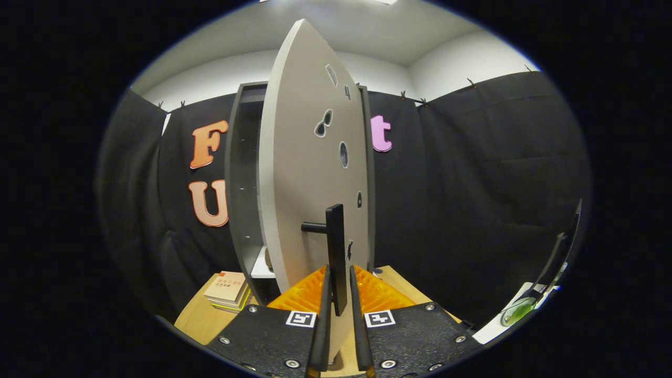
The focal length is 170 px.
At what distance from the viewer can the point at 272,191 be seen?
11.9 centimetres

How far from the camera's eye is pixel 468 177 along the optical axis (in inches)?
32.55

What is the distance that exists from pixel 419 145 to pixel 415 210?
52.8cm

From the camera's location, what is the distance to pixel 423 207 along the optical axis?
1.11 m

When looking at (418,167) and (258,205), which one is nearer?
(258,205)

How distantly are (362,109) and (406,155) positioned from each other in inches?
29.41

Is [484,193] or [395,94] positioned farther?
[395,94]

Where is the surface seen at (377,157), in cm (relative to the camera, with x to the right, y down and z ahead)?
(22.8, -27.4, 102.3)

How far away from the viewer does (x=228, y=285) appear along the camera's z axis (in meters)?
0.52

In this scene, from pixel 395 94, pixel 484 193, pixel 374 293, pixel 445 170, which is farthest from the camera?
pixel 395 94

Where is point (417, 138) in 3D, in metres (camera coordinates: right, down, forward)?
(0.549, -0.472, 1.082)

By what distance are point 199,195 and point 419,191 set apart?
1399 millimetres

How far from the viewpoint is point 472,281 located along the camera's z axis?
0.72m

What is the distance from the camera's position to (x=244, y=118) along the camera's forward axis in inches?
16.03

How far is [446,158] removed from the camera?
38.46 inches

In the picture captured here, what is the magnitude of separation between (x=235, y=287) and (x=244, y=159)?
58.3cm

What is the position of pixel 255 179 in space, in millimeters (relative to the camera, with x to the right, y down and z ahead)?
(-319, -69, 586)

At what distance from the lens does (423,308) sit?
61 mm

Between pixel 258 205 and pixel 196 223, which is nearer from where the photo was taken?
pixel 258 205

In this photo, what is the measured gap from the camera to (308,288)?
4.08 inches

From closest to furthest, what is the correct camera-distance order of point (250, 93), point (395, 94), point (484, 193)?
point (250, 93) → point (484, 193) → point (395, 94)

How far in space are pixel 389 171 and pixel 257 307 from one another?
3.502 ft

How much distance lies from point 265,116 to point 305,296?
15.4cm
